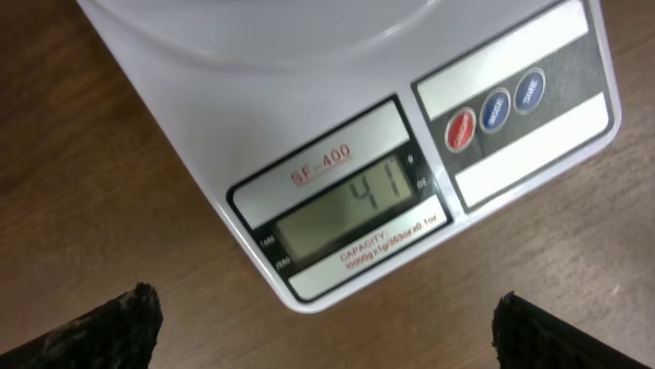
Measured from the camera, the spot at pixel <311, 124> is 4.7 in away.
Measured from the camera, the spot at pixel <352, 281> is 5.5 in away.
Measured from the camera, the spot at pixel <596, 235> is 6.4 in away.
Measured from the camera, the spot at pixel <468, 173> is 5.2 in away.
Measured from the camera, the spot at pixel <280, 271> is 5.2 in away.
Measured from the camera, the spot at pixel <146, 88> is 4.4 in away.
